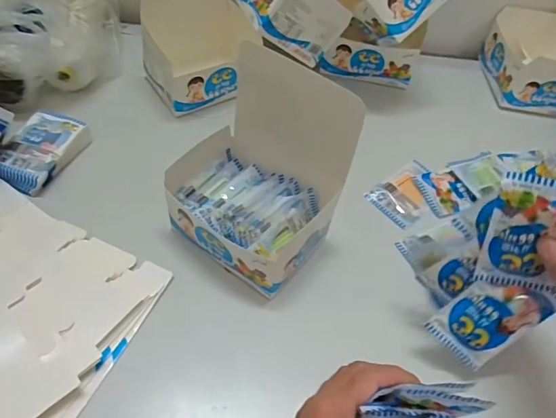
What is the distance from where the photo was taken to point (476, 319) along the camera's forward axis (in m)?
0.397

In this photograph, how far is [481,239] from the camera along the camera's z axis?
1.226 feet

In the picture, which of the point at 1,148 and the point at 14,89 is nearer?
the point at 1,148

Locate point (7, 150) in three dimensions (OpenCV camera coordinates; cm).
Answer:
(-30.9, -6.6, 51.9)

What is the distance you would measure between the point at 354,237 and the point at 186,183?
0.199 m

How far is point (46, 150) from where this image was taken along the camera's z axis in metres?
0.524

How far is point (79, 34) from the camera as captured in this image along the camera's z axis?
0.588 metres

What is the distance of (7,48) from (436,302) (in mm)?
569

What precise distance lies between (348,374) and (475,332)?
131 millimetres

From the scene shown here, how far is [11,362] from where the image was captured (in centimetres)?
38.4

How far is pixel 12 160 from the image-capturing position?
0.512 m

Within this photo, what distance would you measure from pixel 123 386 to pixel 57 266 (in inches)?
5.20

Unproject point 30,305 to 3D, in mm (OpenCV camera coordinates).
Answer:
(-227, 88, 417)

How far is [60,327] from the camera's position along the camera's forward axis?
0.408 meters

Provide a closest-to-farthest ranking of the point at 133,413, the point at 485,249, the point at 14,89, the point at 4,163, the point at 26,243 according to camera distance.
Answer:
the point at 485,249
the point at 133,413
the point at 26,243
the point at 4,163
the point at 14,89

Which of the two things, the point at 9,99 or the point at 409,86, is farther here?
the point at 409,86

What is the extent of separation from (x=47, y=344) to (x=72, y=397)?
0.171ft

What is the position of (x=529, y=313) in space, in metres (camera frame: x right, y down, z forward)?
(0.214, 0.088, 0.387)

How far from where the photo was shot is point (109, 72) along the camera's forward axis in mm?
653

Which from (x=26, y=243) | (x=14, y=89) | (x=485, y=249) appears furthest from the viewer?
(x=14, y=89)

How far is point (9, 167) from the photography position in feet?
1.666

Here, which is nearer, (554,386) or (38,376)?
(38,376)

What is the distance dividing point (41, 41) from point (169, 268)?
33.0 centimetres
